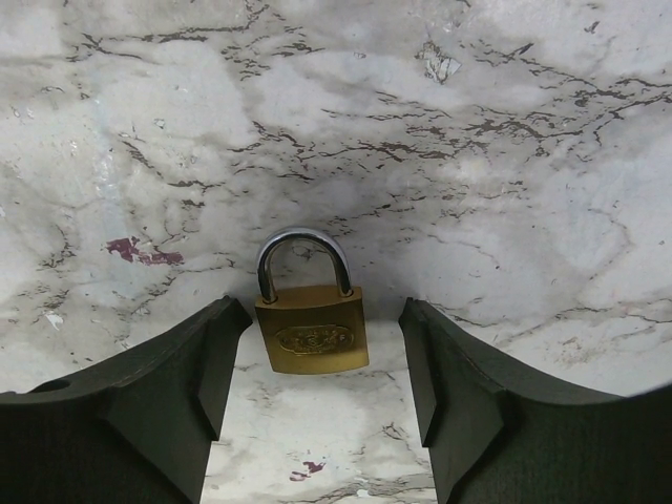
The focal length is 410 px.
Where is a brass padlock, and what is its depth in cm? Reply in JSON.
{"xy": [313, 331], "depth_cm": 14.6}
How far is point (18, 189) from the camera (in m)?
0.13
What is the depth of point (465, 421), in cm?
8.0
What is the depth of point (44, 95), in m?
0.12
